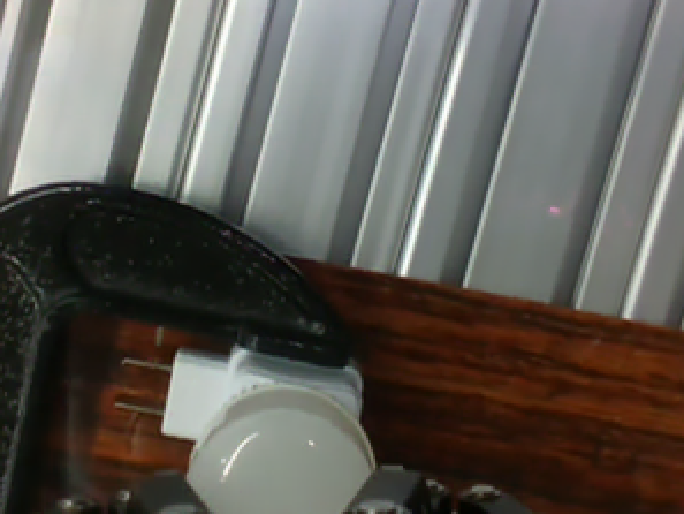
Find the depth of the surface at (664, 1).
0.355 m
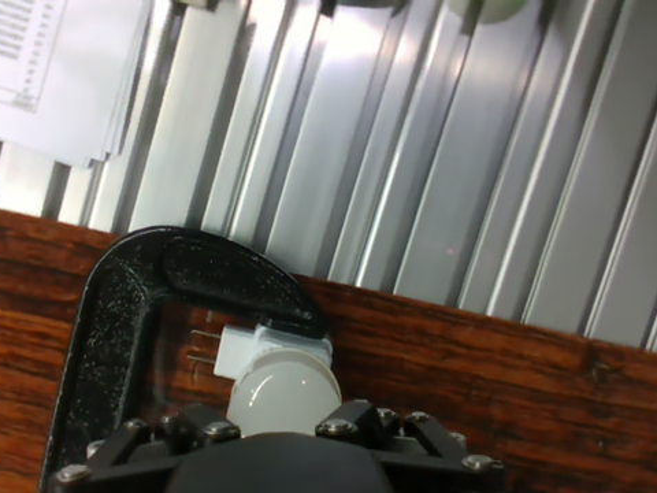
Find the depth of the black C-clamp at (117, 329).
0.344 m
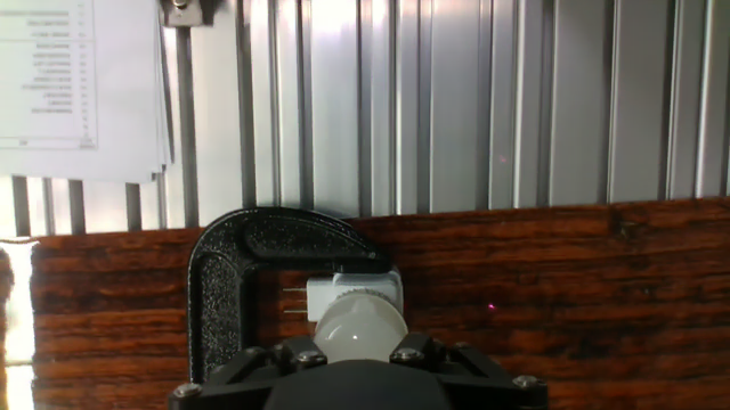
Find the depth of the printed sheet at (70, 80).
0.346 m
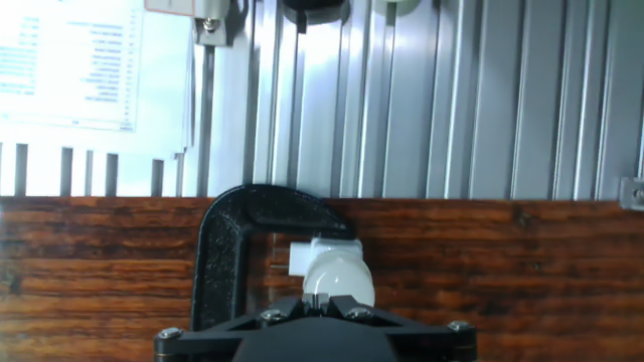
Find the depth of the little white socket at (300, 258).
0.398 m
